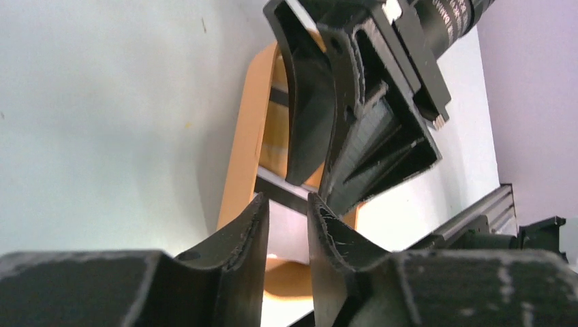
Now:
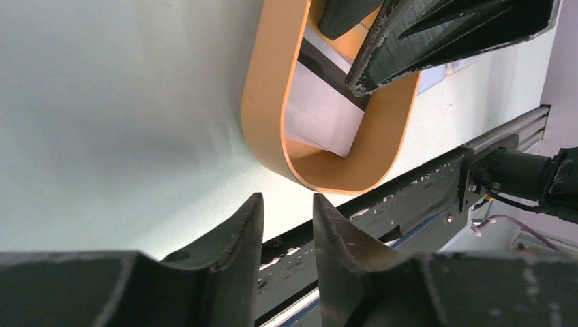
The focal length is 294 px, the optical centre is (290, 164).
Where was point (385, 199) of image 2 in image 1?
hidden
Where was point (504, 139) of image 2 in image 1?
[472, 221]
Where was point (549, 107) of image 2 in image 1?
[511, 185]
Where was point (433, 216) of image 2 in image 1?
hidden
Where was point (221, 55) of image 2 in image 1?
[202, 201]
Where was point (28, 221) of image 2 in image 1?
out of view
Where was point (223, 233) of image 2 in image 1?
on the gripper
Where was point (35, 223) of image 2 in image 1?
out of view
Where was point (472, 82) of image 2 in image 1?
[424, 179]
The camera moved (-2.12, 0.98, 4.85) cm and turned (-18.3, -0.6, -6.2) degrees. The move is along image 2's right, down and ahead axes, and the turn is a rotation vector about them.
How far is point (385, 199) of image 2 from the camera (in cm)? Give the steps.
In image 1: hidden, so can't triangulate
Depth by eye ≈ 27.2 cm
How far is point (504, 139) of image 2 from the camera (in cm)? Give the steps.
In image 1: (472, 221)
Lens distortion: small
With the camera's turn undone = (472, 221) rotated by (18.3, 0.6, 6.2) degrees = (470, 146)
Shift in x = 470 - 504 = -34 px
Pixels from centre = 470 - 290 = 180 px
Depth = (focal length × move right - pixels from centre × move ahead) / shift = (294 × (-2.12) - 180 × 4.85) / (-34) = (-623.28 - 873) / (-34) = -1496.28 / (-34) = 44.0 cm
